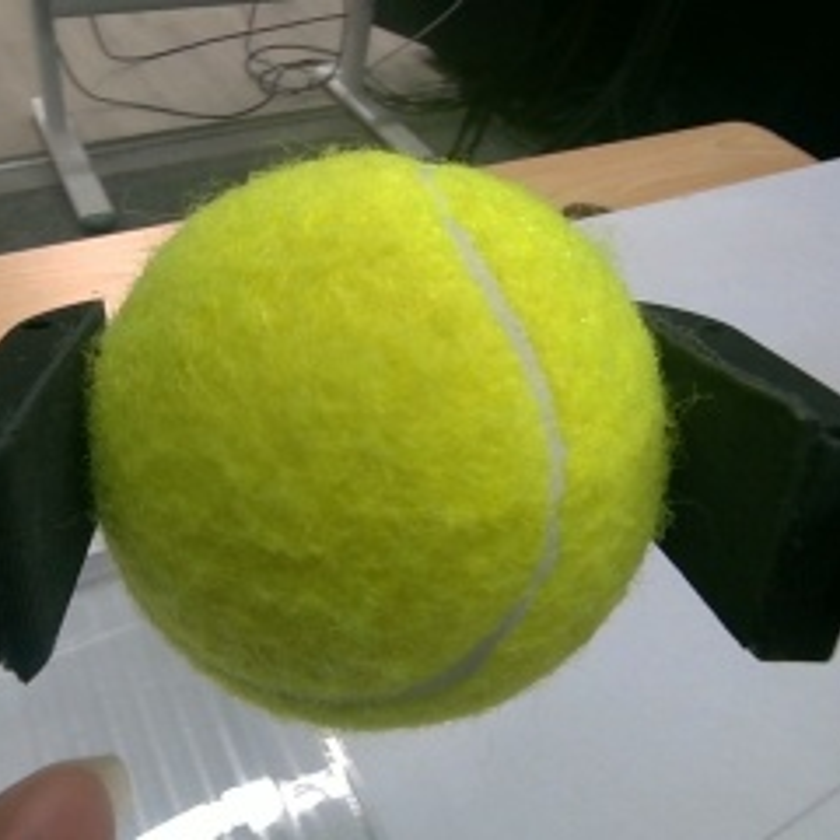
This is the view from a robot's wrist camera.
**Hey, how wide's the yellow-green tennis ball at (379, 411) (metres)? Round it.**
About 0.07 metres

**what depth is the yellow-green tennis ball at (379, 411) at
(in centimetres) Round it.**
About 7 centimetres

